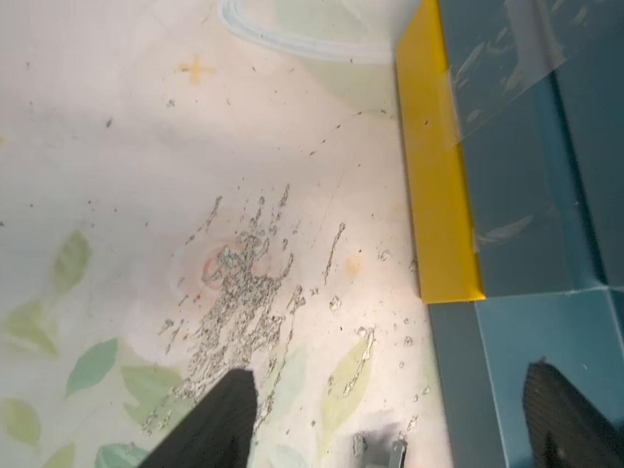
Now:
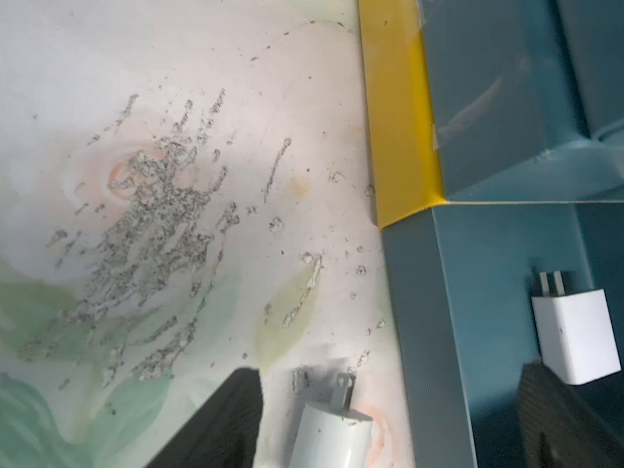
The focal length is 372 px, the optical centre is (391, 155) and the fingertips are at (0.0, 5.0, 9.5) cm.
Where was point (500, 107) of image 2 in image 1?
[531, 238]
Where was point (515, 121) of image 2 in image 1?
[544, 256]
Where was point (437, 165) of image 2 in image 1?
[476, 267]
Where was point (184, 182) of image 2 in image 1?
[260, 270]
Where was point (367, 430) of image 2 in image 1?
out of view
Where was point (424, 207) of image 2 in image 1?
[466, 299]
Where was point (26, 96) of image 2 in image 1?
[139, 206]
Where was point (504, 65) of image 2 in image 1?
[533, 205]
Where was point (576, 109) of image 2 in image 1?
[596, 263]
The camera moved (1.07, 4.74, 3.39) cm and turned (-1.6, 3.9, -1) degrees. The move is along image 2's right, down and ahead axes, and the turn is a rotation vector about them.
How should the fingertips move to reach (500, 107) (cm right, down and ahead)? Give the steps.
In image 1: (531, 238)
Lens distortion: small, but non-square pixels can throw off triangulation
Depth by eye ≈ 13.6 cm
Right of the camera ≈ 4.0 cm
Down from the camera ≈ -1.6 cm
From the fingertips = (right, down, depth) - fingertips = (4.0, -1.6, 13.6) - (0.0, 5.0, 9.5) = (4.0, -6.6, 4.1) cm
Between the fingers? no
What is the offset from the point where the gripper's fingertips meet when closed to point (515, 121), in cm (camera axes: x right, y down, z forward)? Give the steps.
In image 1: (544, 256)
Lens distortion: small, but non-square pixels can throw off triangulation
Depth by eye ≈ 12.9 cm
Right of the camera = (x - centre x) × depth / focal length = (515 - 391) × 12.9 / 372 = 4.3 cm
Down from the camera = (y - centre y) × depth / focal length = (121 - 155) × 12.9 / 372 = -1.2 cm
From the fingertips = (right, down, depth) - fingertips = (4.3, -1.2, 12.9) - (0.0, 5.0, 9.5) = (4.3, -6.2, 3.4) cm
Between the fingers? no
